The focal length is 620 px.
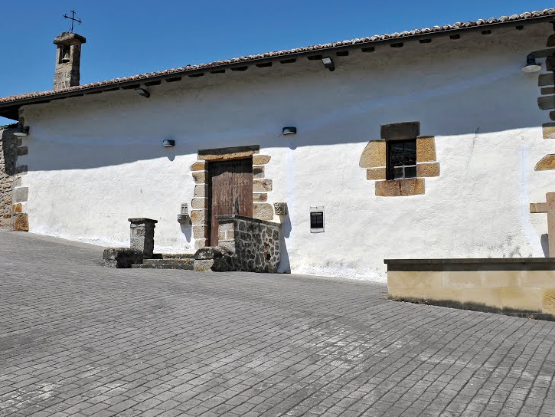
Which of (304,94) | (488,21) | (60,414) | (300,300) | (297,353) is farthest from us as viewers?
(304,94)

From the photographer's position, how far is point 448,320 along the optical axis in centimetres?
679

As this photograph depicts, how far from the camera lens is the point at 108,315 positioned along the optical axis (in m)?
6.04

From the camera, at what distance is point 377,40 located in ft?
36.9

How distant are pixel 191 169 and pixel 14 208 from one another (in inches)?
211

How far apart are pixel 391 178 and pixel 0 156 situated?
1042 centimetres

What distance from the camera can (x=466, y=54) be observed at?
1139cm

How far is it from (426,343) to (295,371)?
1567 millimetres

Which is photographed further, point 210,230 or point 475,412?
point 210,230

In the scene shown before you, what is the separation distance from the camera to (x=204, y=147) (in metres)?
13.5

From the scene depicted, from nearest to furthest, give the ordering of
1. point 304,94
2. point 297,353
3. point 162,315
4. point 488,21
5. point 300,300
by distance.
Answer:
point 297,353 → point 162,315 → point 300,300 → point 488,21 → point 304,94

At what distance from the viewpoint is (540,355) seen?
5.47m

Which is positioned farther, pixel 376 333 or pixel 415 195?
pixel 415 195

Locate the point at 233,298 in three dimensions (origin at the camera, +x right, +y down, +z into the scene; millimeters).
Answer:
(-519, 1049, 7257)

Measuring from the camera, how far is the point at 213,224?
43.9ft

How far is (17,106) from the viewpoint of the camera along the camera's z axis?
1595cm

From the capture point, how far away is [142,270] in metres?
10.1

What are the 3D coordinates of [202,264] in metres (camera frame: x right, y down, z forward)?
(-1.25, 0.94, 10.34)

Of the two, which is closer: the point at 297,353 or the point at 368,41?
the point at 297,353

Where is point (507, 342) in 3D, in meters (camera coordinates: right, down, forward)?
(2.17, 1.26, 5.90)

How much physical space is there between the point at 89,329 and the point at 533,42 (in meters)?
9.12

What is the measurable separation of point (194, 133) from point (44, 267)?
17.8 ft

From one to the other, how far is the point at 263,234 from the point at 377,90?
3.56 metres
